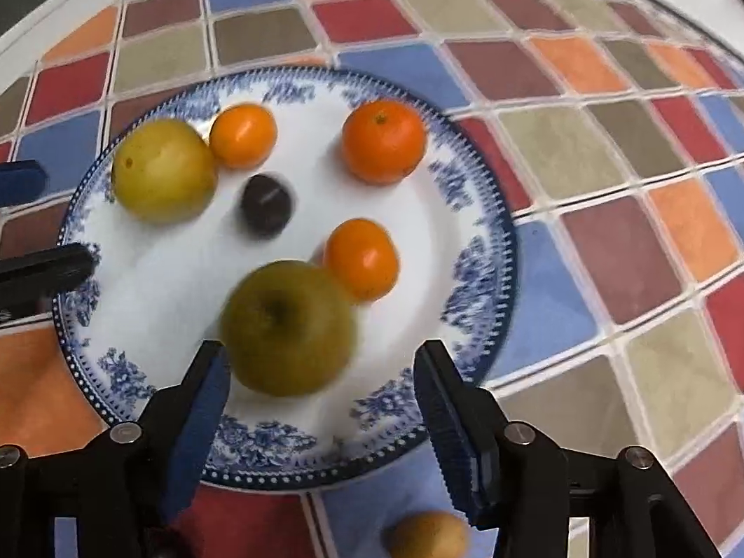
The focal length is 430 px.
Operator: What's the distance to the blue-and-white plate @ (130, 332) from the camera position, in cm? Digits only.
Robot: 17.2
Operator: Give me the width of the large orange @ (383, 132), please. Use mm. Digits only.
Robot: 39
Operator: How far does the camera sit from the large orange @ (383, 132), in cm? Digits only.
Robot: 18.8
